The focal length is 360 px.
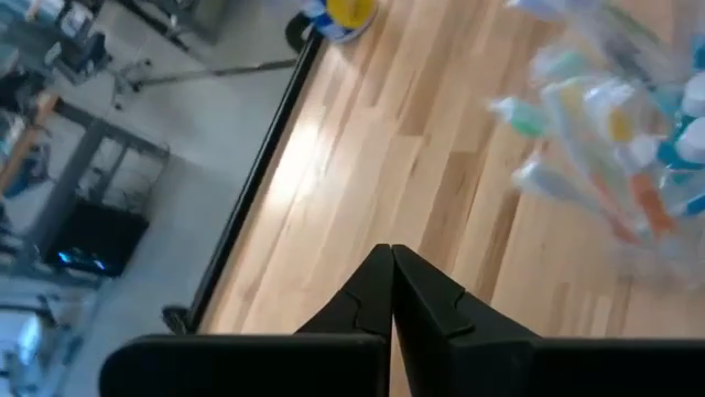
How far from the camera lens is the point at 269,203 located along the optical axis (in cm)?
56.7

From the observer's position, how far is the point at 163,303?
2.23 m

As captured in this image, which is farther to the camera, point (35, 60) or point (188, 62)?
point (188, 62)

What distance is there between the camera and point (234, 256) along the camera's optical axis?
0.57 metres

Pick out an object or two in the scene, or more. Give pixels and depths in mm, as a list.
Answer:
- station (617, 131): 182 mm

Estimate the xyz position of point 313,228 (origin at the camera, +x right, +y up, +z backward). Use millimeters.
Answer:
(-57, -37, -493)

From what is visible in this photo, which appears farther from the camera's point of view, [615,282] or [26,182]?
[26,182]

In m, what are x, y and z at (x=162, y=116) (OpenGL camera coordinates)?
(-1.803, 0.799, -3.323)

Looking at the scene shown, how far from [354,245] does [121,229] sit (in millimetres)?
2809

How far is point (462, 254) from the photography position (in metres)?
0.36

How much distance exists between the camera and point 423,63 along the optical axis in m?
0.49

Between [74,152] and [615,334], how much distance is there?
10.675ft

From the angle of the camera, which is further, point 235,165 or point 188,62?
point 188,62

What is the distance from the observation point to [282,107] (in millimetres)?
620

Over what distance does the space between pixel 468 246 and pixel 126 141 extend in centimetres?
325.0

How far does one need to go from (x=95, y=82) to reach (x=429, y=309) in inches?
159.78

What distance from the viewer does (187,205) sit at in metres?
2.49

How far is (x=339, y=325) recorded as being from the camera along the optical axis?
6.0 centimetres
